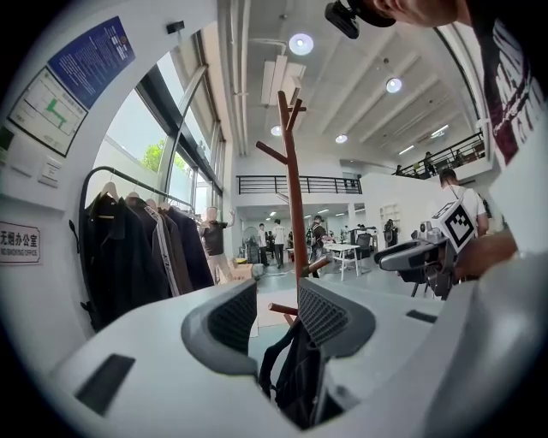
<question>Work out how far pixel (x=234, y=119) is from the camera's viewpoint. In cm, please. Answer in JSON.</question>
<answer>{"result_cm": 333.1}</answer>
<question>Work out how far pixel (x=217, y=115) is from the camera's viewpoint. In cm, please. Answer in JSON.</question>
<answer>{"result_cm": 286.5}</answer>
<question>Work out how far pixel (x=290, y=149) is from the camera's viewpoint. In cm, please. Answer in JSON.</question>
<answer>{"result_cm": 32.4}</answer>
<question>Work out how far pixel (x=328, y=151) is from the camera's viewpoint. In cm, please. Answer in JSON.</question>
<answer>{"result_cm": 525.5}</answer>
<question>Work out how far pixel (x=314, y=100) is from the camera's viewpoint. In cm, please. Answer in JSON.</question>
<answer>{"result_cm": 350.4}</answer>
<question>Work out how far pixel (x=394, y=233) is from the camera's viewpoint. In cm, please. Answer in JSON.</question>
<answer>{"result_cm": 344.7}</answer>
